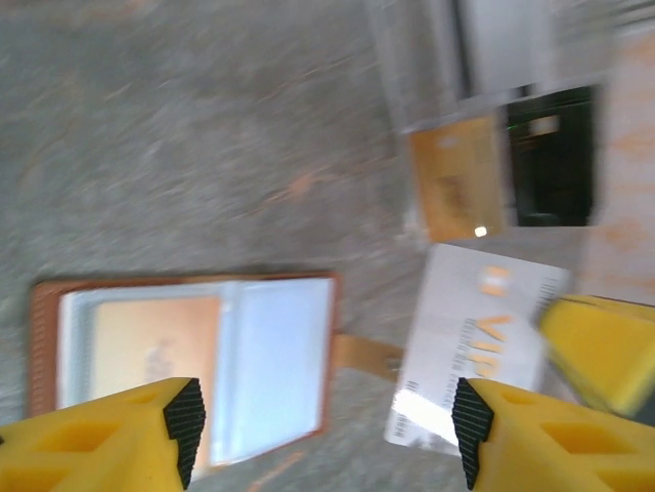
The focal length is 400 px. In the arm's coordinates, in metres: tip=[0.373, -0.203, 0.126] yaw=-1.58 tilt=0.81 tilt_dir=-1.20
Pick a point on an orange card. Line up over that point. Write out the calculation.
Orange card: at (154, 349)
Where the gripper would land: (152, 297)
Offset right in the picture ≈ -0.002 m
Offset up in the picture ≈ -0.023 m
Picture right, in the arm's axes = (cos(yaw), sin(yaw)) = (cos(-1.58), sin(-1.58)) = (-0.009, -1.000)
Picture up, in the arm's axes = (-sin(yaw), cos(yaw)) = (1.000, -0.009)
Move = offset right × picture right + offset up × picture up = -0.002 × (-0.009, -1.000) + (-0.023) × (1.000, -0.009) = (-0.023, 0.002) m
Target = tip + move = (0.373, -0.203) + (-0.023, 0.002) = (0.350, -0.201) m
Distance to move = √((-0.023)² + 0.002²) = 0.023 m
Lined up to begin with (within 0.02 m)? 0.023 ≥ 0.02, so no
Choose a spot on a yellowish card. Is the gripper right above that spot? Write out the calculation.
Yellowish card: at (455, 190)
Where the gripper would land: (152, 297)
Offset right in the picture ≈ 0.206 m
Offset up in the picture ≈ 0.037 m
Picture right, in the arm's axes = (cos(yaw), sin(yaw)) = (cos(-1.58), sin(-1.58)) = (-0.009, -1.000)
Picture up, in the arm's axes = (-sin(yaw), cos(yaw)) = (1.000, -0.009)
Move = offset right × picture right + offset up × picture up = 0.206 × (-0.009, -1.000) + 0.037 × (1.000, -0.009) = (0.035, -0.206) m
Target = tip + move = (0.373, -0.203) + (0.035, -0.206) = (0.408, -0.409) m
Distance to move = √(0.035² + (-0.206)²) = 0.209 m
Lined up (within 0.02 m)? 0.209 ≥ 0.02, so no
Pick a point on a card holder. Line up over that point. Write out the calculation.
Card holder: at (194, 354)
Where the gripper would land: (152, 297)
Offset right in the picture ≈ 0.016 m
Offset up in the picture ≈ -0.032 m
Picture right, in the arm's axes = (cos(yaw), sin(yaw)) = (cos(-1.58), sin(-1.58)) = (-0.009, -1.000)
Picture up, in the arm's axes = (-sin(yaw), cos(yaw)) = (1.000, -0.009)
Move = offset right × picture right + offset up × picture up = 0.016 × (-0.009, -1.000) + (-0.032) × (1.000, -0.009) = (-0.032, -0.016) m
Target = tip + move = (0.373, -0.203) + (-0.032, -0.016) = (0.341, -0.219) m
Distance to move = √((-0.032)² + (-0.016)²) = 0.036 m
Lined up to begin with (within 0.02 m)? 0.036 ≥ 0.02, so no
